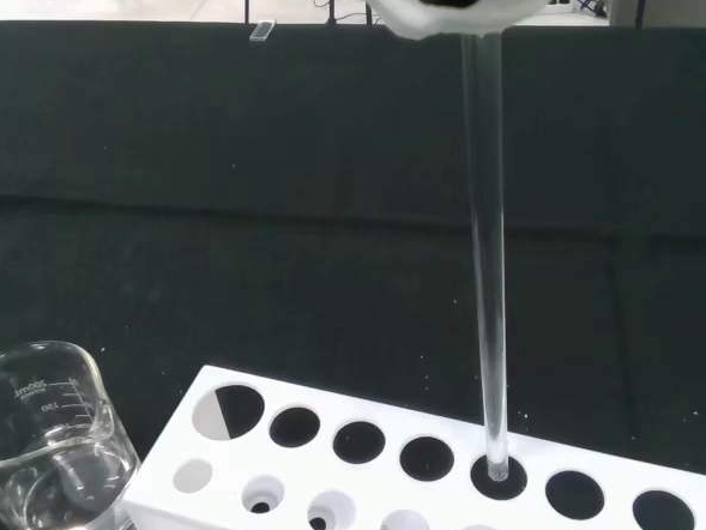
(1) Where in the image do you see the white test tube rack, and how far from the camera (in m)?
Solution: (459, 489), 0.282 meters
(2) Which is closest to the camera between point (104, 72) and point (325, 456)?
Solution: point (325, 456)
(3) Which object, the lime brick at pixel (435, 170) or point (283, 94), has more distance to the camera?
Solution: can't see any lime brick
